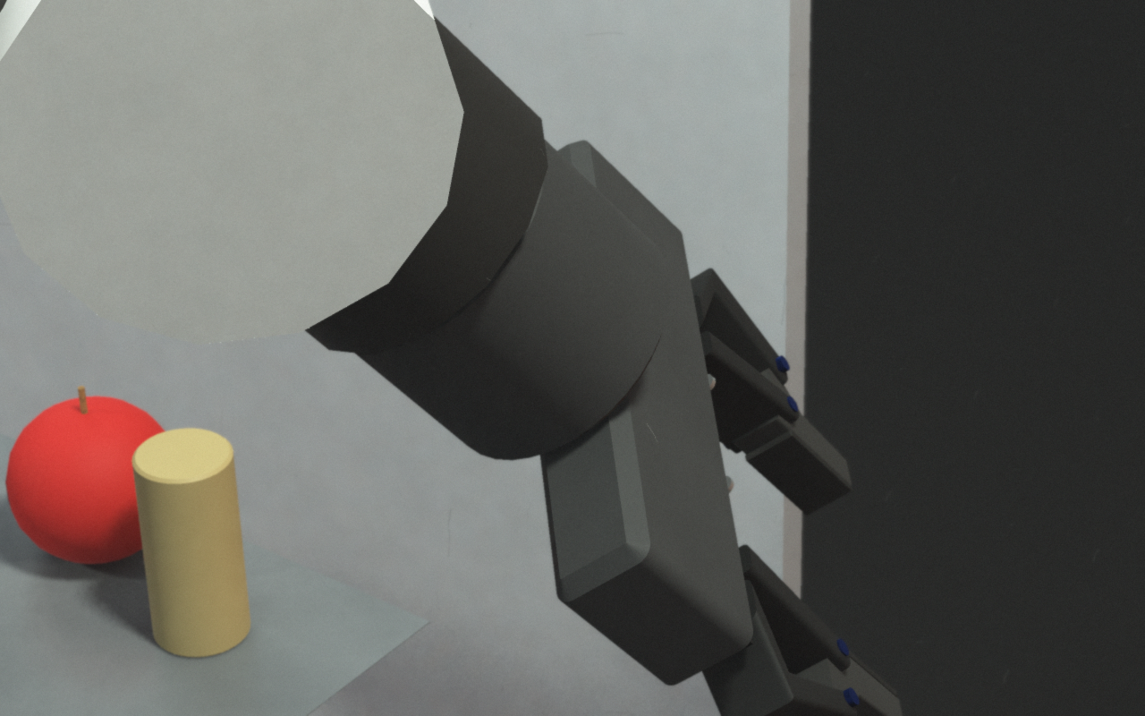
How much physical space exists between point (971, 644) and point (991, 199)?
0.796 m

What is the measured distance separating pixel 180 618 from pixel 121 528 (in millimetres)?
50

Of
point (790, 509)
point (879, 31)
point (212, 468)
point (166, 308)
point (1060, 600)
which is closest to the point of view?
point (166, 308)

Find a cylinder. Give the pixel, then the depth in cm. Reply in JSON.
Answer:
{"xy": [191, 541], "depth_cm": 96.9}

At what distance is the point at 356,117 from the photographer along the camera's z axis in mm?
565

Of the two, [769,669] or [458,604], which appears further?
[458,604]

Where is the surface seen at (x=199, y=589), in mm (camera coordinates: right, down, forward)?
(-125, 78, 979)

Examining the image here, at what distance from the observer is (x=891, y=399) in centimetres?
275.4

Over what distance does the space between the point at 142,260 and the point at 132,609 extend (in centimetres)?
46.5

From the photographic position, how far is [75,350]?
157.9 centimetres

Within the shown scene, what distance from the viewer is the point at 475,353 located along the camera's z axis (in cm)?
63.3

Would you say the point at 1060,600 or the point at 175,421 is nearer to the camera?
the point at 175,421

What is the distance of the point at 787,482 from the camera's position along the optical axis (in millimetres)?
772

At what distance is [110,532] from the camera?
1.017 meters

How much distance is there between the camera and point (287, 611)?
1.016m

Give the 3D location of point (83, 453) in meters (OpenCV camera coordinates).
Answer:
(-0.169, 0.033, 1.012)

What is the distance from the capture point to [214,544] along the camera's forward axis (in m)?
0.973

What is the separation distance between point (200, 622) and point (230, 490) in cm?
4.9
